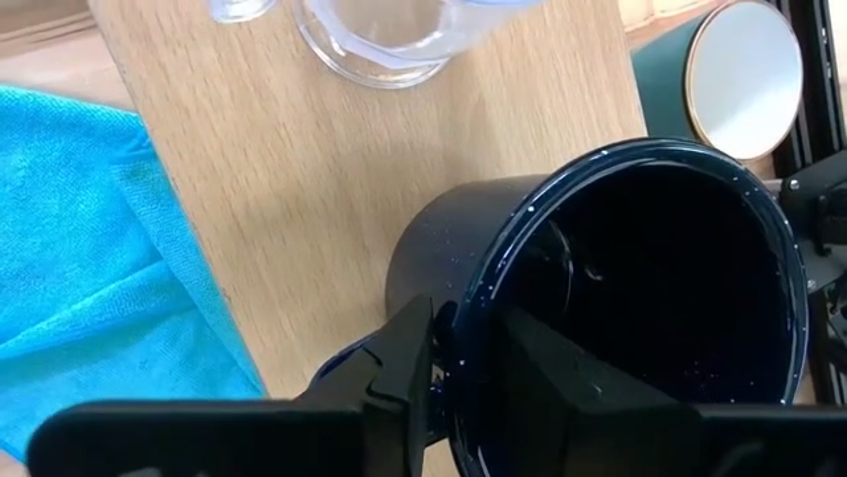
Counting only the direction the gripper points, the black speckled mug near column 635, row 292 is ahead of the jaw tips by 39mm.
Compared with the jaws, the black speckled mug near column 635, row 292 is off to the right.
